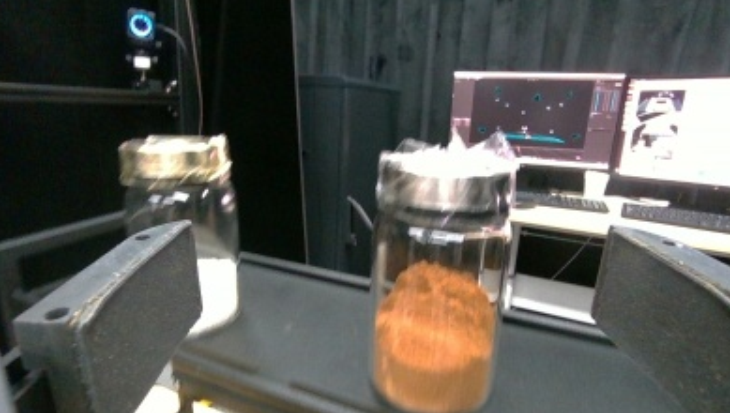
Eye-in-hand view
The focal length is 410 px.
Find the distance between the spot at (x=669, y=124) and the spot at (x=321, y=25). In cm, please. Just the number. 164.5
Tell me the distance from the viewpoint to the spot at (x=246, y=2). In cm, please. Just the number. 123.6
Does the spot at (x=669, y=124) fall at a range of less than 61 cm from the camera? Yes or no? no
